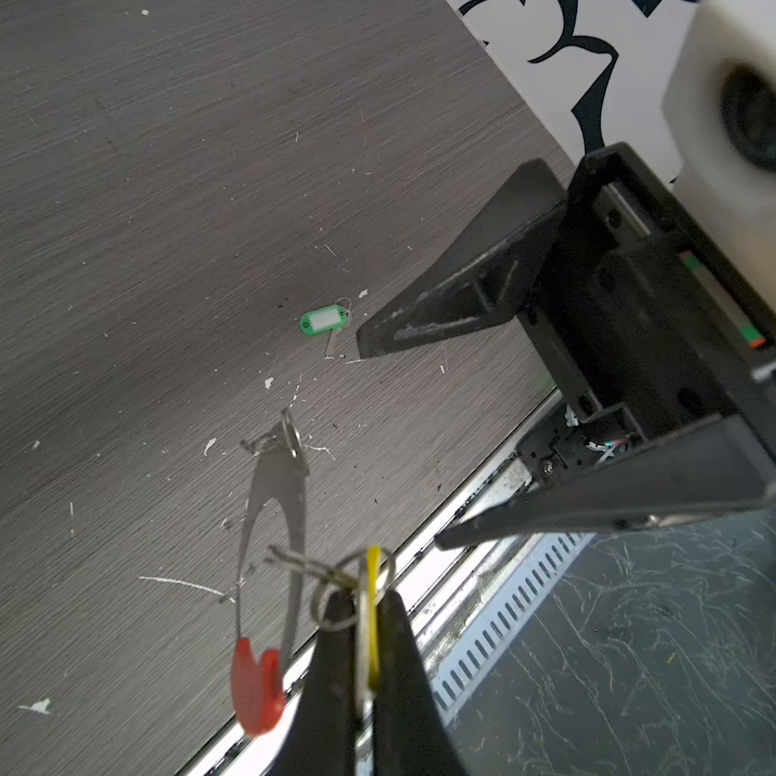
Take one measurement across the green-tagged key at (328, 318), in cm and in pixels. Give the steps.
Actual span ≈ 5.0 cm
Edges: (301, 325), (348, 313)
Apparent span = √((348 - 301)² + (325 - 313)²) = 49 px
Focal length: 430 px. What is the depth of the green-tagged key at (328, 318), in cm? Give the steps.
Distance from the camera = focal length · actual span / apparent span = 430 · 5.0 / 49 = 43.9 cm
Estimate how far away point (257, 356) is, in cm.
42.0
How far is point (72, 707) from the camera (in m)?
0.32
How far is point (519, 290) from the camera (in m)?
0.17
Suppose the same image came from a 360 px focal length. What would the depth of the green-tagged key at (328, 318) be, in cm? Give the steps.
Distance from the camera = focal length · actual span / apparent span = 360 · 5.0 / 49 = 36.7 cm
